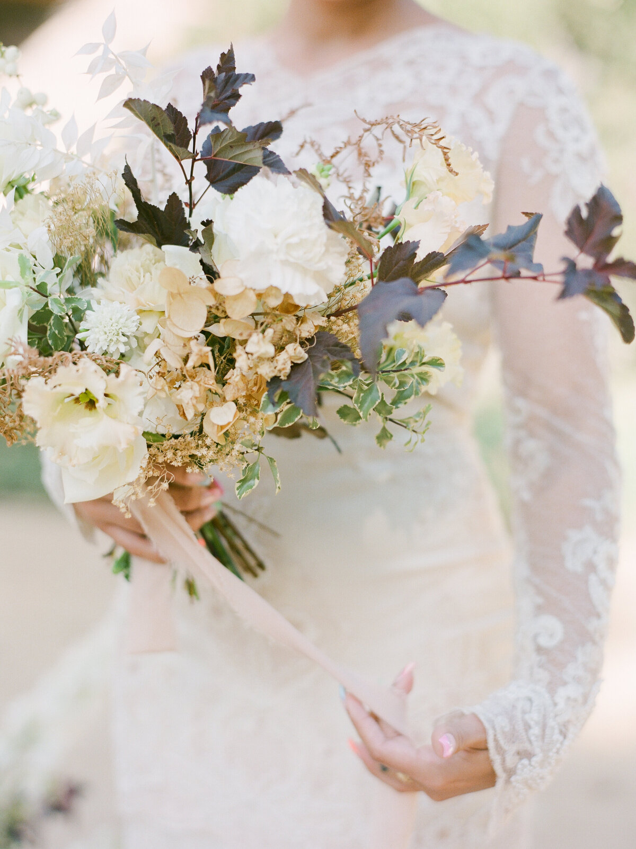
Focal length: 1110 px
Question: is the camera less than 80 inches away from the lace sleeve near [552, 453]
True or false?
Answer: True

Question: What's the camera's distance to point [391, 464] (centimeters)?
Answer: 100.1

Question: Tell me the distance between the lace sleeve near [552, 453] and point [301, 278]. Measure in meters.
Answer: 0.378

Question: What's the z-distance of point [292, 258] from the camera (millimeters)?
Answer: 608

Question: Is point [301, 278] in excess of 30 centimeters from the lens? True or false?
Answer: True

